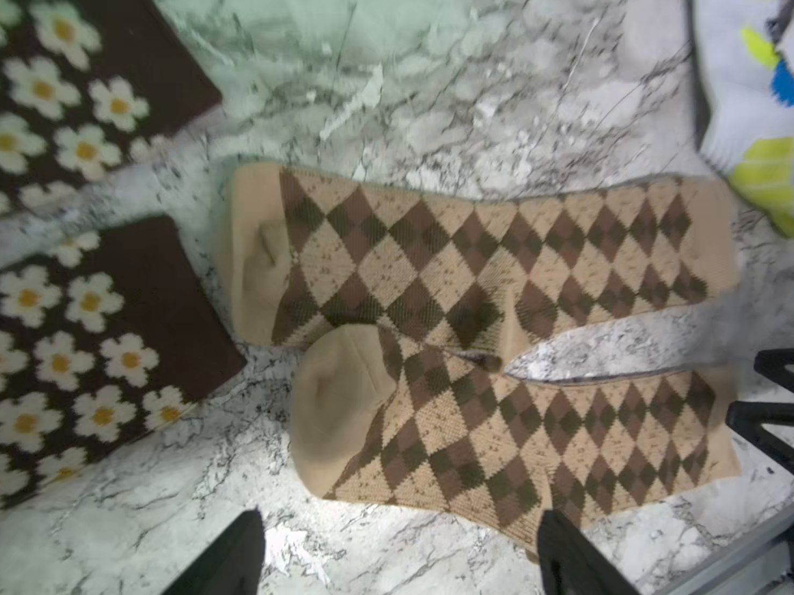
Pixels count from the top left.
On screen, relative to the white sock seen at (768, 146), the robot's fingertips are lower.
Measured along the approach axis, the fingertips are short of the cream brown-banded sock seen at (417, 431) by 76 millimetres.
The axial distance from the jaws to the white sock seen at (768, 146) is 200 millimetres.
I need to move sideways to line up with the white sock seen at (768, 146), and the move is 248 millimetres right.
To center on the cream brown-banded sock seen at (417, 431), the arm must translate right.
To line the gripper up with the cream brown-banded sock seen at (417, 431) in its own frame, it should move 12 millimetres right and 38 millimetres down.
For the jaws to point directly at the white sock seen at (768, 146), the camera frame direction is up.
